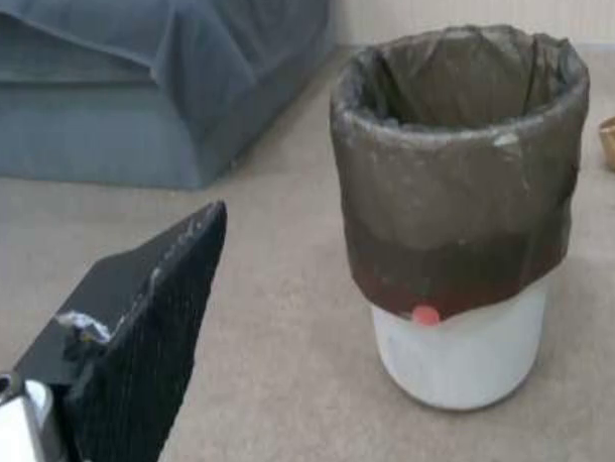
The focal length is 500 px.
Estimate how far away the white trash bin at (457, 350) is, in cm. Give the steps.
Physical size ≈ 16.9 cm
Edges: (383, 363), (539, 337)
Size in the image = √((539 − 383)² + (363 − 337)²) = 158 px
Depth = focal length × physical size / size in the image = 500 × 16.9 / 158 = 53.5 cm
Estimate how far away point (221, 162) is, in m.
1.013
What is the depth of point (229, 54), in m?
0.887
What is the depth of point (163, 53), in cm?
82.0
